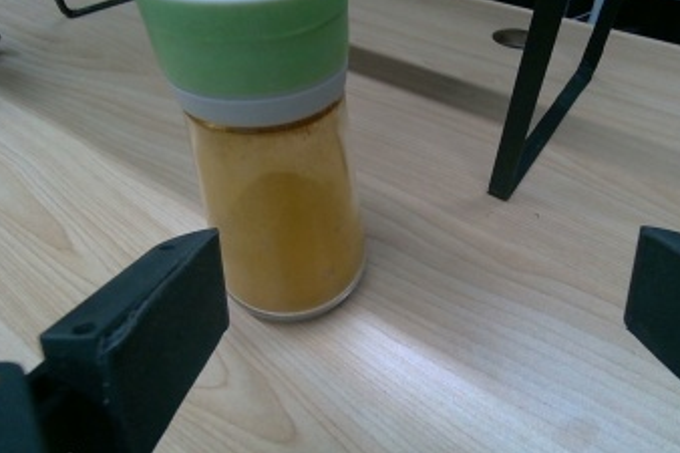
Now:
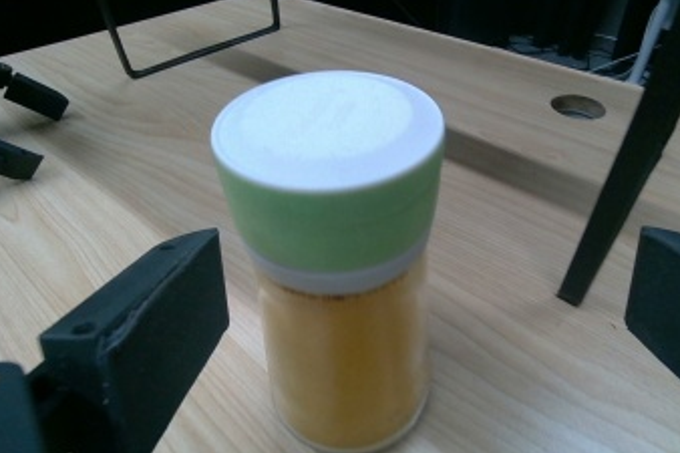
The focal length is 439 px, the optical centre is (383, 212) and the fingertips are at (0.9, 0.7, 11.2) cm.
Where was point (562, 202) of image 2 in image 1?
[497, 118]
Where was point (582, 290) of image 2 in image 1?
[510, 187]
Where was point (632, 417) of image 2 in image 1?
[550, 283]
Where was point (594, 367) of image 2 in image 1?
[518, 247]
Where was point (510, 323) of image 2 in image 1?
[443, 215]
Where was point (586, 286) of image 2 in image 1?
[514, 184]
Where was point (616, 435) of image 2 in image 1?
[534, 297]
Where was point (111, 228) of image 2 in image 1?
[54, 151]
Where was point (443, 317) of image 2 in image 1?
[382, 213]
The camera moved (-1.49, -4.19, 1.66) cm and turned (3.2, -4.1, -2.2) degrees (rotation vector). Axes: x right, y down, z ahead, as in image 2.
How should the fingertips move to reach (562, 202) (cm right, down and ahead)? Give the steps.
In image 1: (497, 118)
Lens distortion: small
Without the rotation = (497, 118) rotated by (-3.2, 4.1, 2.2) degrees = (533, 147)
Disparity in y = 147 - 202 = -55 px
Pixels from centre = 147 - 212 = -65 px
Depth = (focal length * move down - pixels from centre * move ahead) / disparity = (439 * (-4.19) - (-65) * 1.66) / (-55) = (-1839.41 - (-107.9)) / (-55) = -1731.51 / (-55) = 31.5 cm
Right of the camera = (x - centre x) * depth / focal length = (562 - 383) * 31.5 / 439 = 12.8 cm
Down from the camera = (y - centre y) * depth / focal length = (202 - 212) * 31.5 / 439 = -0.7 cm
Offset = (right, down, depth) - fingertips = (12.8, -0.7, 31.5) - (0.9, 0.7, 11.2) = (11.9, -1.4, 20.3) cm
If I closed now, would that point be between the fingertips? no
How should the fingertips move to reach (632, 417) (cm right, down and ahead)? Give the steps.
In image 1: (550, 283)
Lens distortion: small
Without the rotation = (550, 283) rotated by (-3.2, 4.1, 2.2) degrees = (586, 318)
Disparity in y = 318 - 417 = -99 px
Pixels from centre = 318 - 212 = 106 px
Depth = (focal length * move down - pixels from centre * move ahead) / disparity = (439 * (-4.19) - 106 * 1.66) / (-99) = (-1839.41 - 175.96) / (-99) = -2015.37 / (-99) = 20.4 cm
Right of the camera = (x - centre x) * depth / focal length = (632 - 383) * 20.4 / 439 = 11.6 cm
Down from the camera = (y - centre y) * depth / focal length = (417 - 212) * 20.4 / 439 = 9.5 cm
Offset = (right, down, depth) - fingertips = (11.6, 9.5, 20.4) - (0.9, 0.7, 11.2) = (10.7, 8.8, 9.2) cm
If I closed now, would that point be between the fingertips? no
